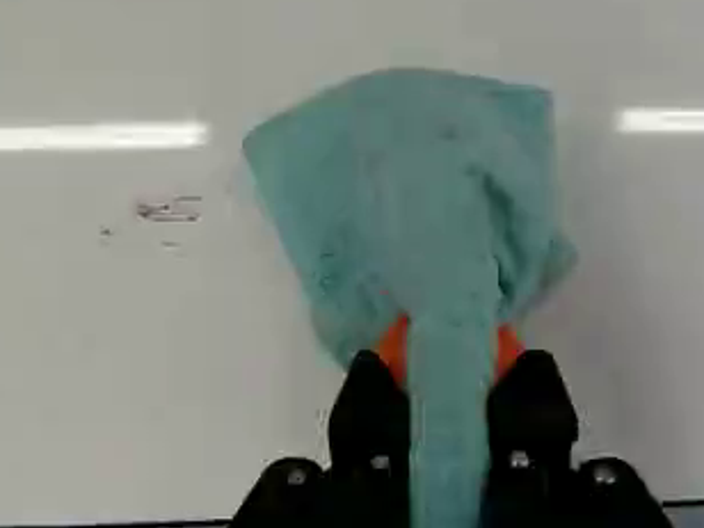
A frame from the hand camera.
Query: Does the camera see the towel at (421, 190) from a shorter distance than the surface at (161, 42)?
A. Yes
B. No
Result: A
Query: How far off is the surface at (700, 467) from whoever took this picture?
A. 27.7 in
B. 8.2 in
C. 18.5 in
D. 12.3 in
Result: B
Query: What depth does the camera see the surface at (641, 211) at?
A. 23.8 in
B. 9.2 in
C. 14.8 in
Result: B
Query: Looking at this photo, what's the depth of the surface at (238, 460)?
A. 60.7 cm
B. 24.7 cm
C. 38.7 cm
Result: B
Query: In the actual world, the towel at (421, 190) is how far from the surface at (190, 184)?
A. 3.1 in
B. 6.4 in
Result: B
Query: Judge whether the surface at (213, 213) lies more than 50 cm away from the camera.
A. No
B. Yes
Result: A
